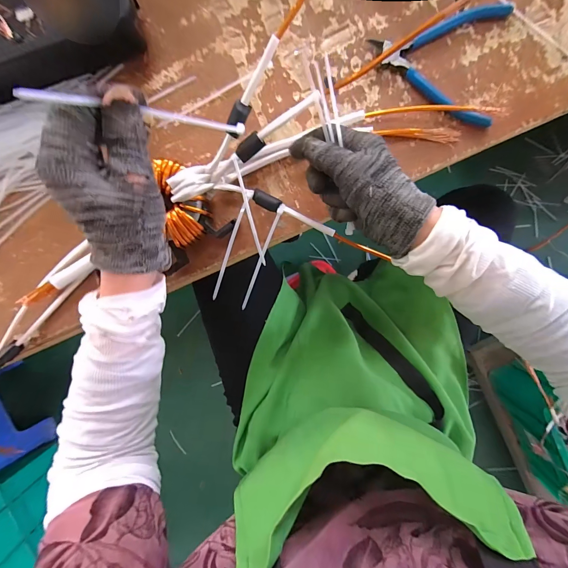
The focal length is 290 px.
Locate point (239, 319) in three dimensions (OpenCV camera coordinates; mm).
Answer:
(-70, 57, 467)

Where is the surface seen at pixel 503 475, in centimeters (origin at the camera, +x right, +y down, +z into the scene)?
(80.6, 70.1, 103.9)

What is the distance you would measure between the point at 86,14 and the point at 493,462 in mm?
1588

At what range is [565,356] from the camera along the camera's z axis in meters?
0.233

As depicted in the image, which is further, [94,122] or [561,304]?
[561,304]

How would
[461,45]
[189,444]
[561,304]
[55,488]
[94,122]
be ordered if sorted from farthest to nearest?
[189,444] → [461,45] → [55,488] → [561,304] → [94,122]

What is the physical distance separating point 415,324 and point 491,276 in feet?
0.859

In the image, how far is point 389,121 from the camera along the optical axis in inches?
12.40

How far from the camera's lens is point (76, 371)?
0.256 meters

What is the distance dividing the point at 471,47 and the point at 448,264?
0.257 meters

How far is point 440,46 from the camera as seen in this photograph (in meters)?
0.304

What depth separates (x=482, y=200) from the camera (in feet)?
1.663

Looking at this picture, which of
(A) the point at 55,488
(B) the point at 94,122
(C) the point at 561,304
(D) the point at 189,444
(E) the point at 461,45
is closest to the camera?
(B) the point at 94,122

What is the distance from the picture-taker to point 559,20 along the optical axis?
29.3 centimetres

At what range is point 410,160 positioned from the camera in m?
0.317

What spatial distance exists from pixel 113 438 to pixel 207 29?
431 millimetres

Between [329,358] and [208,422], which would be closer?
[329,358]

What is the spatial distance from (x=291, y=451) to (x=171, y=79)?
0.428 metres

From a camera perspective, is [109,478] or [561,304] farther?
[109,478]

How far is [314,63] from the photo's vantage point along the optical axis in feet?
1.040

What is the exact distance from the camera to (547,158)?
96.0 cm

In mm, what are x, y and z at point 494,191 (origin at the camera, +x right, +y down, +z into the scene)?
(368, -161, 491)

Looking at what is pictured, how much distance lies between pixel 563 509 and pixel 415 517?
9.8 centimetres
